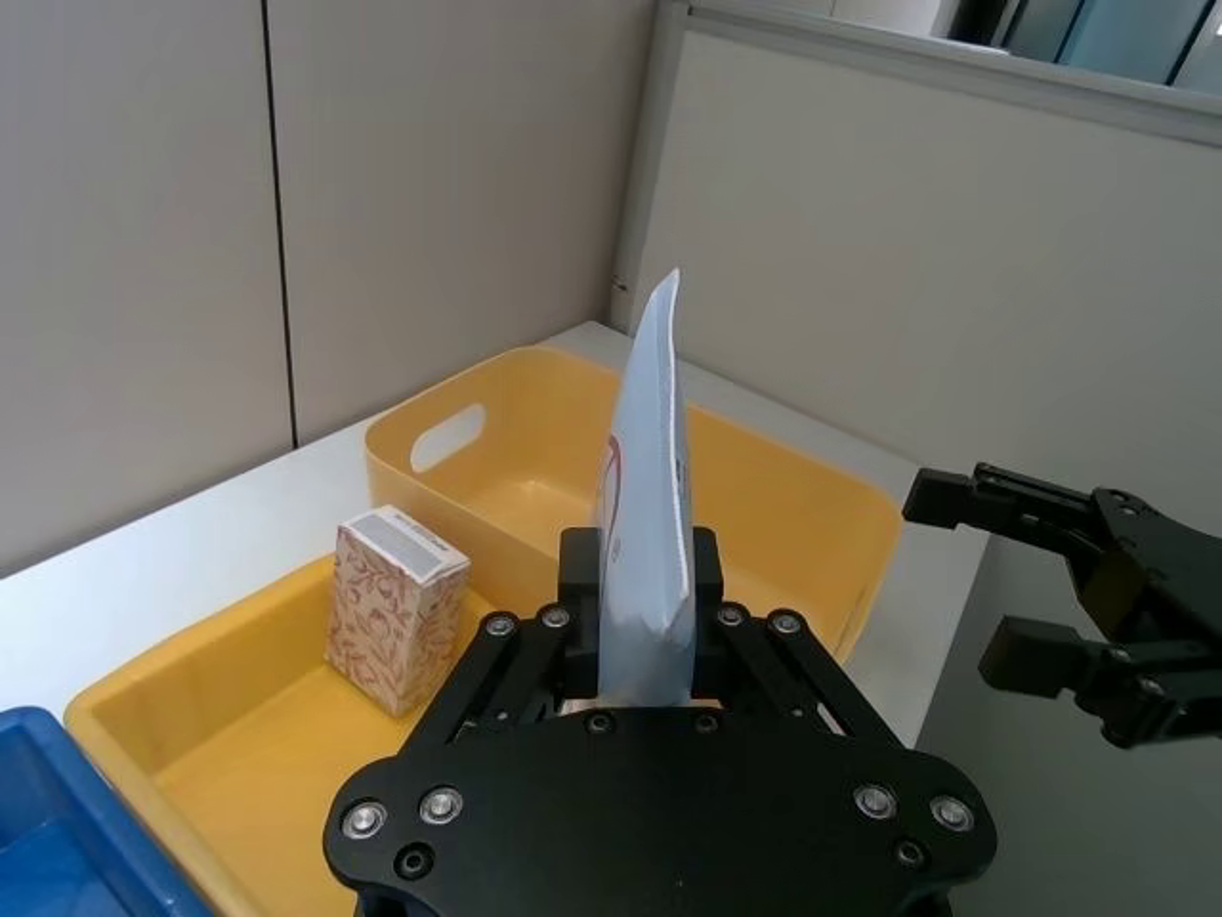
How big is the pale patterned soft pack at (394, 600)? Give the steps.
Actual size: about 10.6 cm
Endpoints: (375, 700), (410, 518)
Size in pixels = sqrt((410 - 375)^2 + (700 - 518)^2) = 185 px
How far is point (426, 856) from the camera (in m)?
0.097
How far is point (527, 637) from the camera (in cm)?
14.6
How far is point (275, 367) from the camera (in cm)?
56.2
